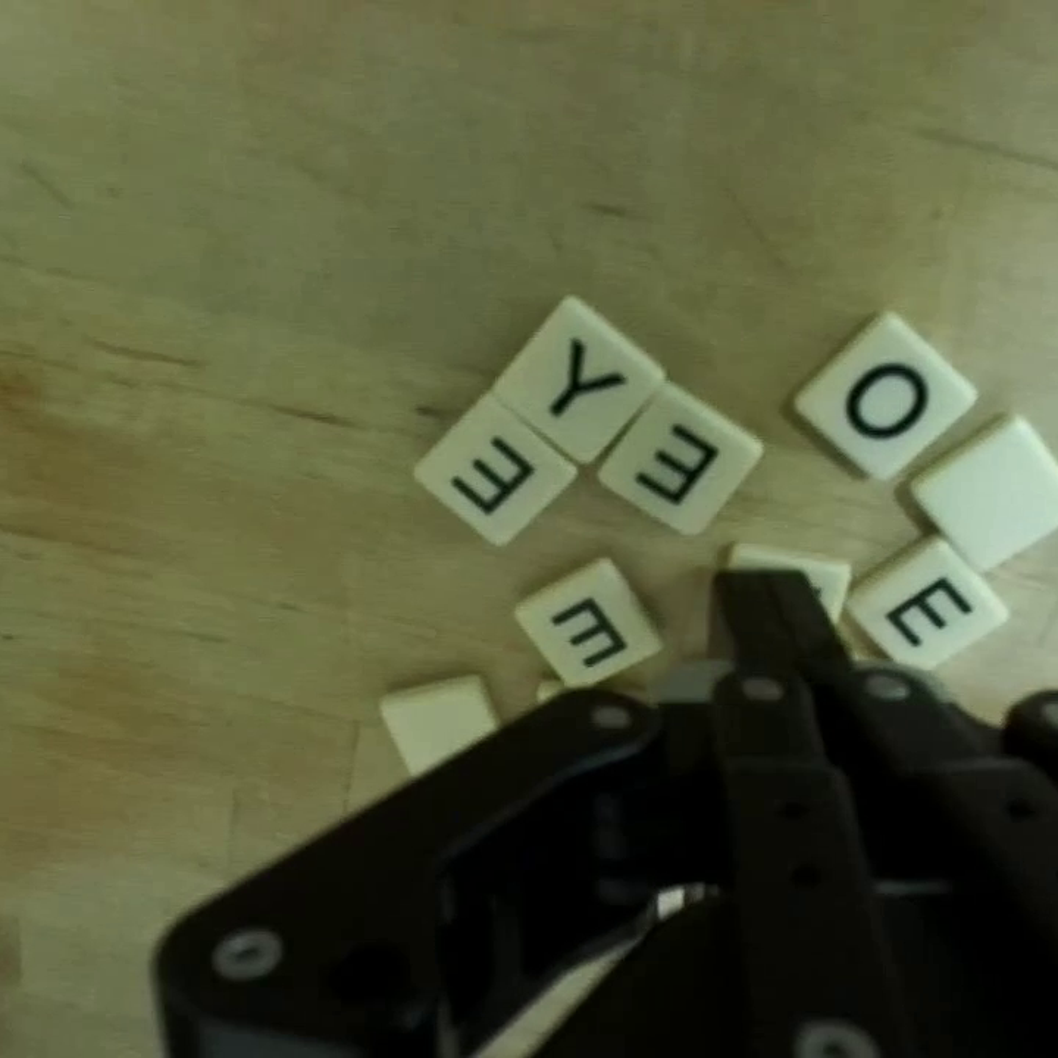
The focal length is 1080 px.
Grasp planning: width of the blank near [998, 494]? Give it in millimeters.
19 mm.
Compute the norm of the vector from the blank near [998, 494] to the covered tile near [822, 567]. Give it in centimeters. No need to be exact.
3 cm.
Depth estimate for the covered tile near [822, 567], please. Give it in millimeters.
171 mm.
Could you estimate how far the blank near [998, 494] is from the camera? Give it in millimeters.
162 mm.
